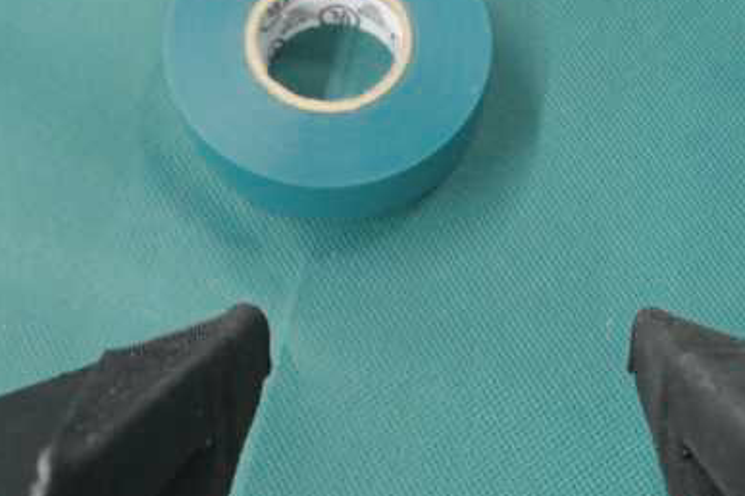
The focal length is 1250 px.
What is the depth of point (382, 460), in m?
0.262
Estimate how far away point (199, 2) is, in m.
0.277
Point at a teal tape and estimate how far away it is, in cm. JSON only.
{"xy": [349, 158], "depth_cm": 26.6}
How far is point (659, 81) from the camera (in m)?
0.296
